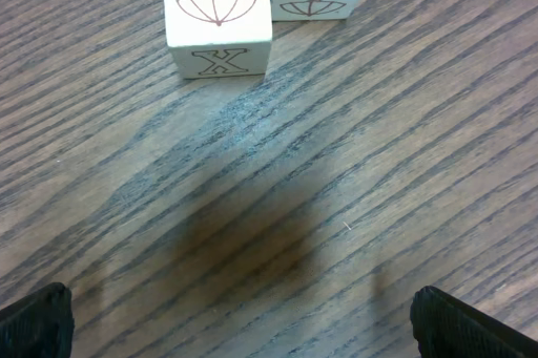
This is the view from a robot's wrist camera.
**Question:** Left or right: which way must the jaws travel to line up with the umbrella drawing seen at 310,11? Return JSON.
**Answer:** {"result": "right"}

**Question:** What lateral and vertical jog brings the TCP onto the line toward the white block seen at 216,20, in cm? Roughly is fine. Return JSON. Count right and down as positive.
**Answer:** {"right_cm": -1, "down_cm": -7}

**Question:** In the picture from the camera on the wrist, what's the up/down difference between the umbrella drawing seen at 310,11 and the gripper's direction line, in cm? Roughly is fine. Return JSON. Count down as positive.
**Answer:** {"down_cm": -7}

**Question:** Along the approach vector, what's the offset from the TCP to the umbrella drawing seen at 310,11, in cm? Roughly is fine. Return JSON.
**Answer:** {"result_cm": 6}

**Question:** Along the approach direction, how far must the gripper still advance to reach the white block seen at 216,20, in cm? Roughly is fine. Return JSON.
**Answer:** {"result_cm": 3}

